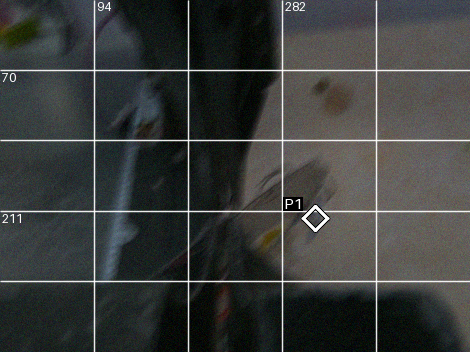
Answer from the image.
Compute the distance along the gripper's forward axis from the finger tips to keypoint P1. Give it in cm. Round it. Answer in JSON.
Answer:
{"estimate_cm": 12}
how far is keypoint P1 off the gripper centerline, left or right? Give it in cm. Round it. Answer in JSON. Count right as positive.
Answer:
{"right_cm": 10}
